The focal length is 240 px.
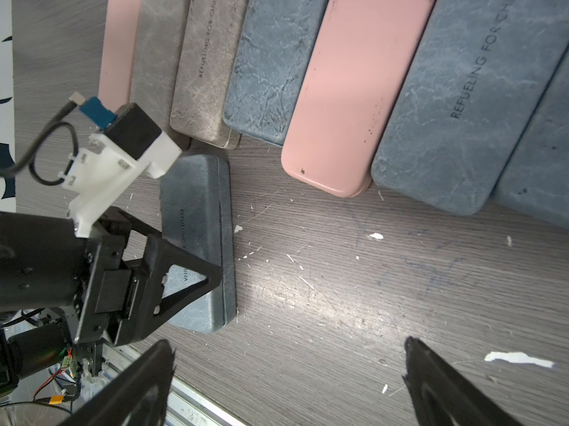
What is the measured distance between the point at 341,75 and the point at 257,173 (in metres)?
0.115

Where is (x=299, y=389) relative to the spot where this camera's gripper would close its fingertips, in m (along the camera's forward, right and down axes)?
(0.133, 0.010, 0.107)

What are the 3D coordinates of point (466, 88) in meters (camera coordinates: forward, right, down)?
(0.129, 0.102, -0.065)

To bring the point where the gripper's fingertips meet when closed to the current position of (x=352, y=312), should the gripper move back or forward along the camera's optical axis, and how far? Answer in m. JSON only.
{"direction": "forward", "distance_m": 0.104}

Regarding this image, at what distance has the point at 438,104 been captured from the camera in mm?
136

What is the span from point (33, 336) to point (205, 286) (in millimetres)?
392

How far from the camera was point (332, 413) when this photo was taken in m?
0.212

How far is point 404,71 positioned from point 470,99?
0.041m

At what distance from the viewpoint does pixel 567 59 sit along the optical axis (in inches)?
4.25

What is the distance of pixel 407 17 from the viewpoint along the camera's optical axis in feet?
0.471

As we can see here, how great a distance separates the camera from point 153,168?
0.596 ft

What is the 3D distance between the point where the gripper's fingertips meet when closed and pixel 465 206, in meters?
0.117

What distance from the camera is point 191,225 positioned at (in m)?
0.240

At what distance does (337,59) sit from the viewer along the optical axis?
166 mm

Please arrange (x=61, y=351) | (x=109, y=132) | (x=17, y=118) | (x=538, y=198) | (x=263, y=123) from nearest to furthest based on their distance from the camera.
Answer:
(x=538, y=198) → (x=109, y=132) → (x=263, y=123) → (x=61, y=351) → (x=17, y=118)

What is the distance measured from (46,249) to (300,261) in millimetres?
178

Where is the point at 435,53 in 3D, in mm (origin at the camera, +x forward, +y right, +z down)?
(136, 89, -87)

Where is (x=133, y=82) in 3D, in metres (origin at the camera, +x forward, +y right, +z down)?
(0.277, -0.168, -0.136)

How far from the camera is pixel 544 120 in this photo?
0.369 ft

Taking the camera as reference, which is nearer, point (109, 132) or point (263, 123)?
point (109, 132)

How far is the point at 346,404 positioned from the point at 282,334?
0.077m

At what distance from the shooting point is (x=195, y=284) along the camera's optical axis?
20.6 centimetres

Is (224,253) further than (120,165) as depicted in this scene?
Yes

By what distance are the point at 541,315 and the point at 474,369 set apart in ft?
0.175

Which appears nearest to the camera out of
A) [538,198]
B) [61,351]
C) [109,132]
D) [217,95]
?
[538,198]

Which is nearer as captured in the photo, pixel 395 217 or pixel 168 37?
pixel 395 217

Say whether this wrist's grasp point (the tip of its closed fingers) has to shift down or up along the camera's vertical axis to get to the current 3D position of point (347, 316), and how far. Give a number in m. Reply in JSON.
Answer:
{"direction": "down", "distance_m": 0.032}
